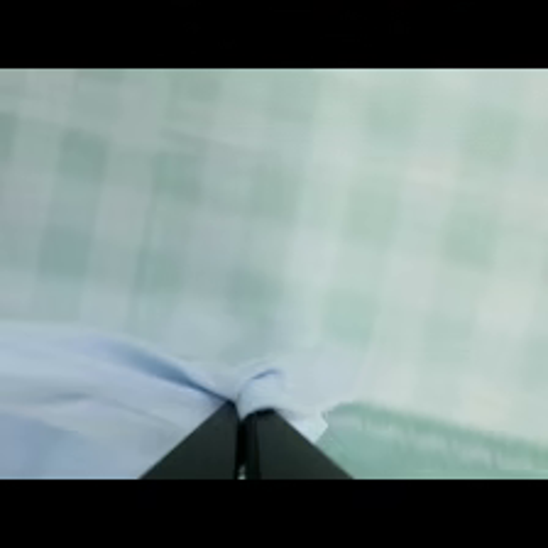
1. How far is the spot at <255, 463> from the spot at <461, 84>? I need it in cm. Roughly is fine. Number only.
41
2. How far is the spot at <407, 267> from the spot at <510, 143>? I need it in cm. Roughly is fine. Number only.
13
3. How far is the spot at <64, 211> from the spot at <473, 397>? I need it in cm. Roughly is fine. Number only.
37
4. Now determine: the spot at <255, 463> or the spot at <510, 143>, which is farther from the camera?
spot at <510, 143>
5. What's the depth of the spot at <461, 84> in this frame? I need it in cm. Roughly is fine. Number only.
45
